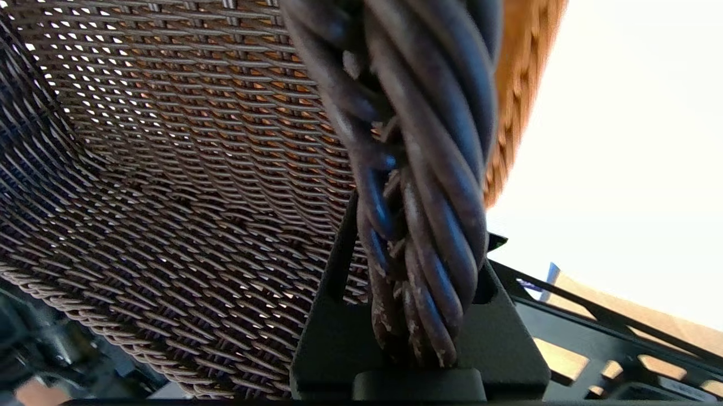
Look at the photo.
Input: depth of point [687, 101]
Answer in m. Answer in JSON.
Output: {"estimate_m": 0.240}
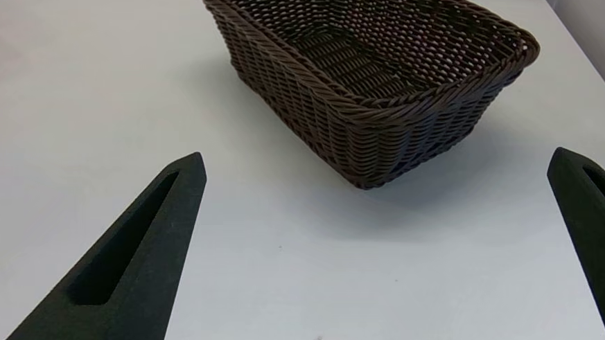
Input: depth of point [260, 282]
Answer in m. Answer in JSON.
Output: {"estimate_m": 0.285}
